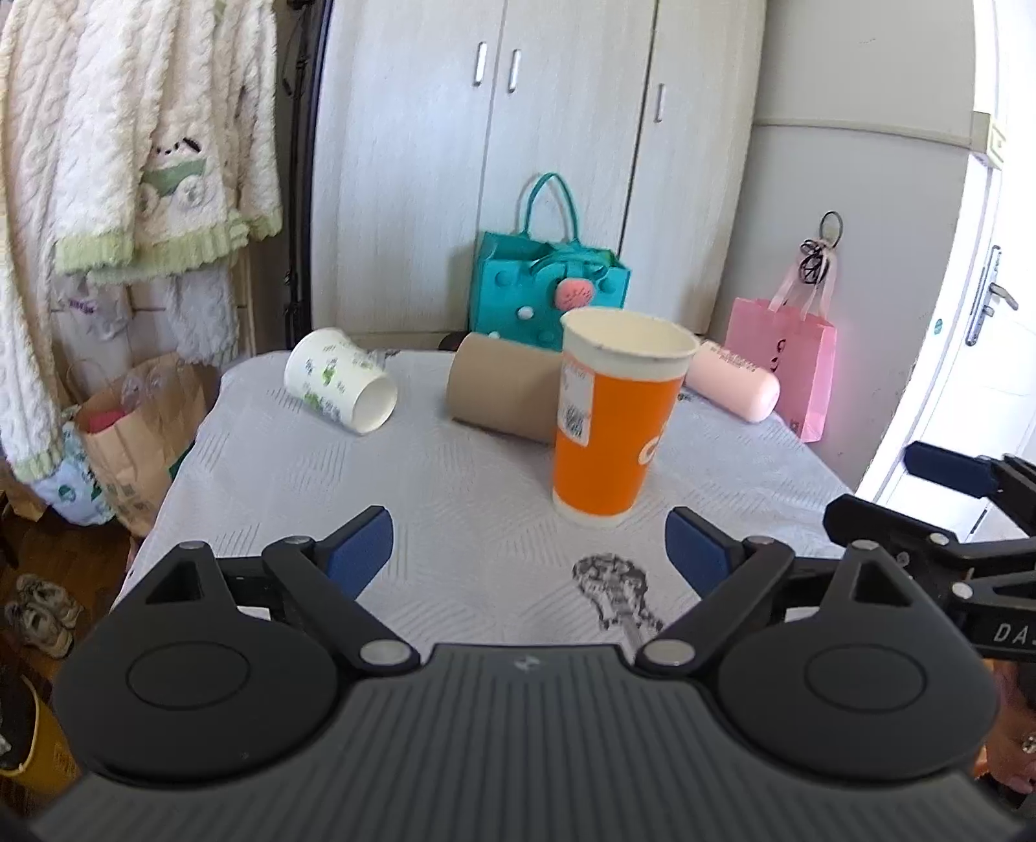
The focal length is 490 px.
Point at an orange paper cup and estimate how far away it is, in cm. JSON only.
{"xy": [609, 415], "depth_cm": 28.0}
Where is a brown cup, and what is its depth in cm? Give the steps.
Position in the image: (502, 394)
Edge pixels: (495, 431), (517, 341)
Apparent span = √((517 - 495)² + (431 - 341)²) = 93 px
Physical span ≈ 7.7 cm
Depth = focal length · physical span / apparent span = 490 · 7.7 / 93 = 40.6 cm
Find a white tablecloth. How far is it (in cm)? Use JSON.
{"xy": [415, 480], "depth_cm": 34.5}
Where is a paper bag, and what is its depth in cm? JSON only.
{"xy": [140, 428], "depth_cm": 72.3}
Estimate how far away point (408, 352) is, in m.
0.522
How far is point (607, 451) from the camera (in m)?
0.292
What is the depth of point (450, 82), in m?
0.810
